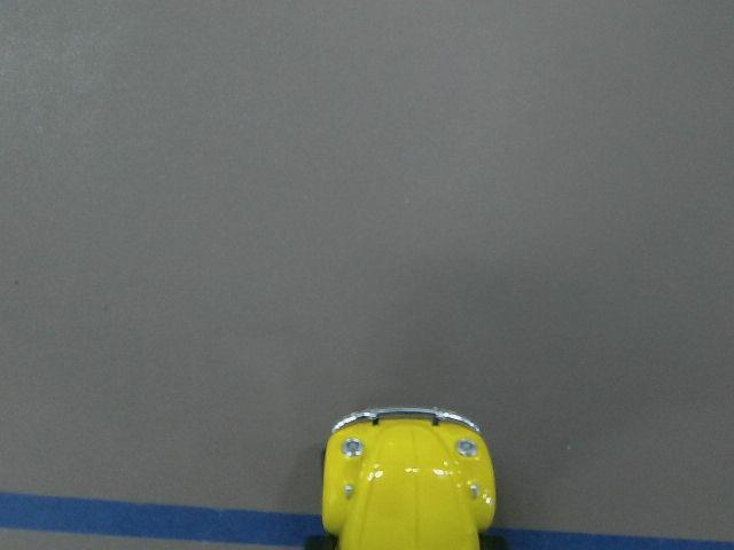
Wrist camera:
| depth reading for point <153, 46> | 185 mm |
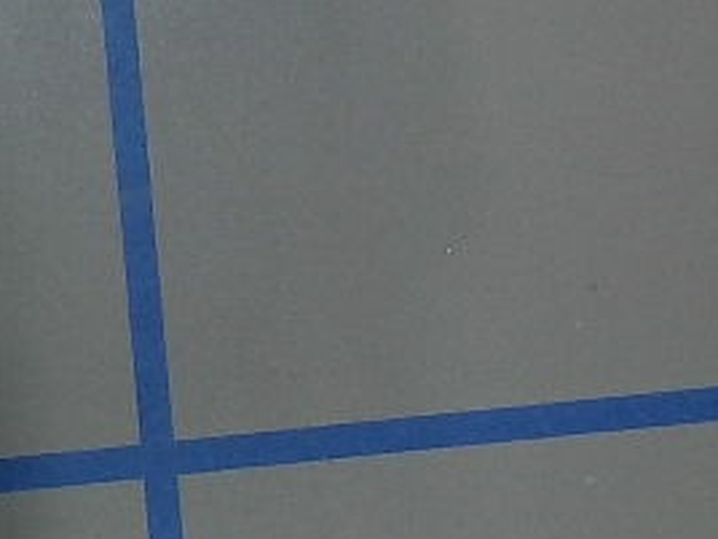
| depth reading for point <357, 154> | 386 mm |
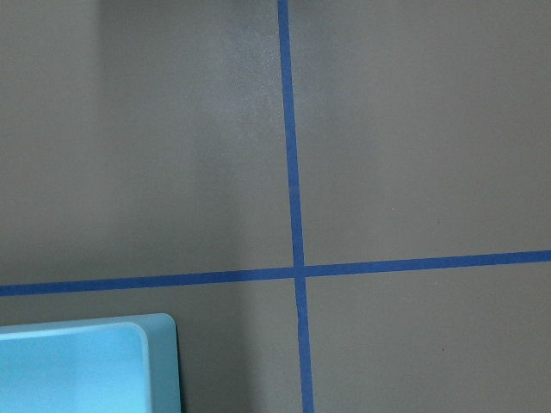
| depth reading for point <87, 140> | 397 mm |
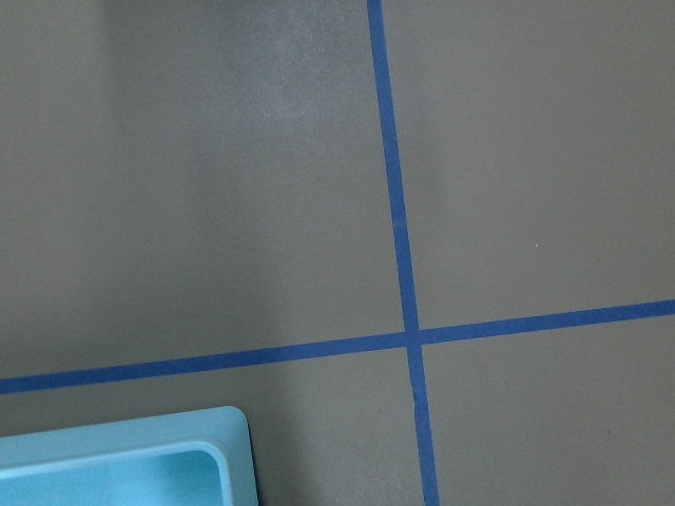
| depth reading for point <469, 17> | 347 mm |
